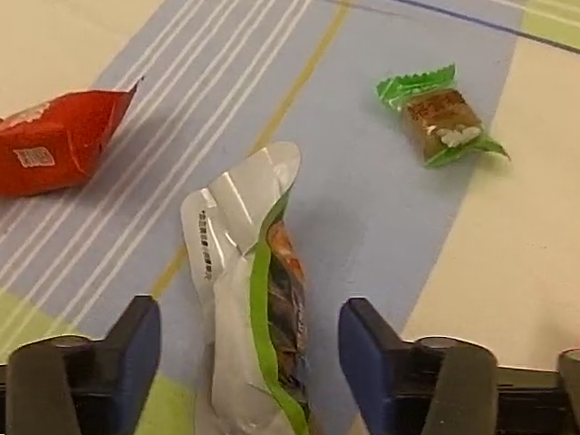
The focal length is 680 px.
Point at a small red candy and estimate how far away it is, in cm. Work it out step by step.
Position in the image: (47, 148)
Endpoints: (35, 106), (52, 189)
Apparent size = sqrt((52 - 35)**2 + (189 - 106)**2) = 85 px
Real size ~ 2.8 cm
Distance from the camera = focal length * real size / apparent size = 680 * 2.8 / 85 = 22.4 cm
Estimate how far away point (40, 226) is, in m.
0.22
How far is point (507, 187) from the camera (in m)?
0.20
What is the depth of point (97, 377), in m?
0.09
